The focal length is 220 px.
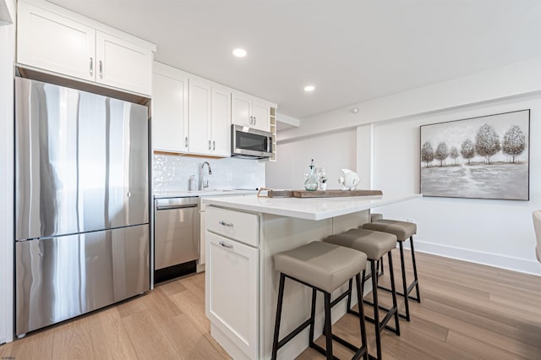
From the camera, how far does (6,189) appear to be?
1.42 meters

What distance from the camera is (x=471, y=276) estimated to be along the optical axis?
2432mm

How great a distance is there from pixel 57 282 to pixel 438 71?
432 centimetres

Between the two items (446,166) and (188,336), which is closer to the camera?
(188,336)

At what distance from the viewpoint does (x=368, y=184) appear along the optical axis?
12.5 ft

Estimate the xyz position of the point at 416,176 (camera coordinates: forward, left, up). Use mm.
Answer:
(3383, -2263, 59)

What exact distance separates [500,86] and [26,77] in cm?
479

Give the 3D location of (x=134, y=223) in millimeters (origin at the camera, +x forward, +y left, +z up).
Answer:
(1963, 1222, -392)

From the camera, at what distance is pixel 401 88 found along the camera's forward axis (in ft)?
10.4

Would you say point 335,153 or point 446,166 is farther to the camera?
point 335,153

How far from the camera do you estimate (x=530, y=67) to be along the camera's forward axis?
2.43 m

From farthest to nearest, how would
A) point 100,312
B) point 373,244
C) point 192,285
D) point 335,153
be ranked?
point 335,153 > point 192,285 > point 100,312 > point 373,244

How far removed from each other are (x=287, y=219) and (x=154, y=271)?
5.75 ft

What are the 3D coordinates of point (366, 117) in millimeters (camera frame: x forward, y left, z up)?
(3734, -1644, 1064)

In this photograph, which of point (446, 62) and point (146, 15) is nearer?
point (146, 15)

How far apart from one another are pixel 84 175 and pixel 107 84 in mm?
820

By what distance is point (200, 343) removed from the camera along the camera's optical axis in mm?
1417

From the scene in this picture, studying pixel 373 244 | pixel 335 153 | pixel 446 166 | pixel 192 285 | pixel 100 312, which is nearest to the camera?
pixel 373 244

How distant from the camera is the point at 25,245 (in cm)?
148

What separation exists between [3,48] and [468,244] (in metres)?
4.98

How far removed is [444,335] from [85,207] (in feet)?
9.11

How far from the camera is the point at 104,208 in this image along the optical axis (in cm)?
178

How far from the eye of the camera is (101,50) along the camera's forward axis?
1871mm
